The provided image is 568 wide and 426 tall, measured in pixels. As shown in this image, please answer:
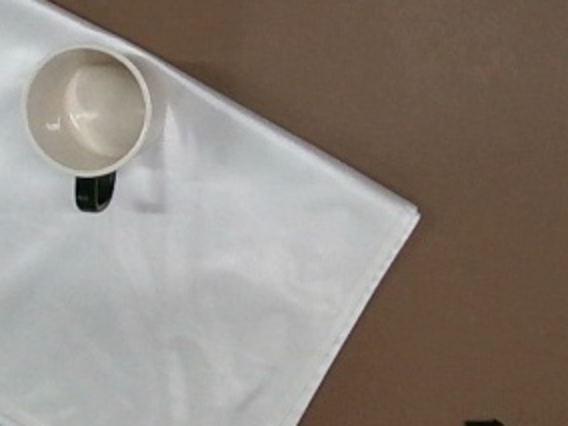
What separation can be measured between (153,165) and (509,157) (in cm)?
28.8

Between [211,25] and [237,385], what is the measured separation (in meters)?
0.297

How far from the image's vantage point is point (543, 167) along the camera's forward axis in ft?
2.038

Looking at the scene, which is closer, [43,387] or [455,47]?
[455,47]

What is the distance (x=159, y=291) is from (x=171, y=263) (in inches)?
1.01

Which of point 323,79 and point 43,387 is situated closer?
point 323,79

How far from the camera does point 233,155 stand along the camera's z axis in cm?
62.7

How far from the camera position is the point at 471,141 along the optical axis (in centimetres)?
62.1

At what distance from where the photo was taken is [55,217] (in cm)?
64.1

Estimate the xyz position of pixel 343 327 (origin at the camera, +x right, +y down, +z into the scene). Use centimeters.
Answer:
(4.8, 9.2, 64.4)

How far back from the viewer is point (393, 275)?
25.12 inches

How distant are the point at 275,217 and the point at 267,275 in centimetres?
4.8

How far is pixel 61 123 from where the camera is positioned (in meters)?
0.619

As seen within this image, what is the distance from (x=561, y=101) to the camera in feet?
2.013

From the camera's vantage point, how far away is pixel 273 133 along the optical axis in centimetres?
62.3

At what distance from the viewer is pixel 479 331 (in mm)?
642

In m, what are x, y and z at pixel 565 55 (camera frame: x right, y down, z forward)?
(0.225, -0.127, 0.608)

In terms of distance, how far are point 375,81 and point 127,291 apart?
26.6cm

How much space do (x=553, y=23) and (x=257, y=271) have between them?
0.311 metres

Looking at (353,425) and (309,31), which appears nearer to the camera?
(309,31)

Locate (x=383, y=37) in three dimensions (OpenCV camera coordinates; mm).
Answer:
(79, -141, 612)
